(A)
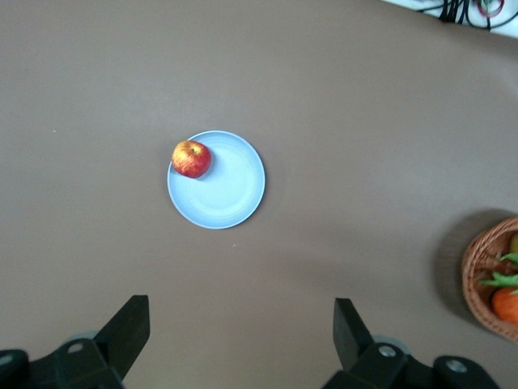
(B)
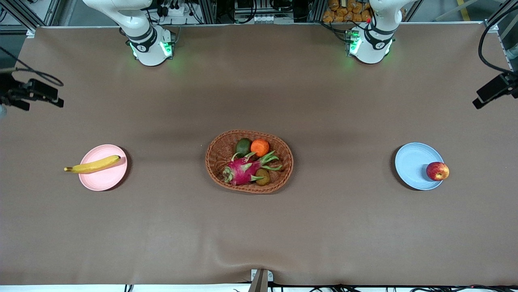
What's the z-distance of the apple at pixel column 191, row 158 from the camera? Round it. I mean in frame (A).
0.59 m.
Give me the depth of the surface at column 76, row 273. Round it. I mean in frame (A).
Depth: 0.70 m.
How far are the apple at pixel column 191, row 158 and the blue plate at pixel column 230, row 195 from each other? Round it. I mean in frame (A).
I get 0.12 m.
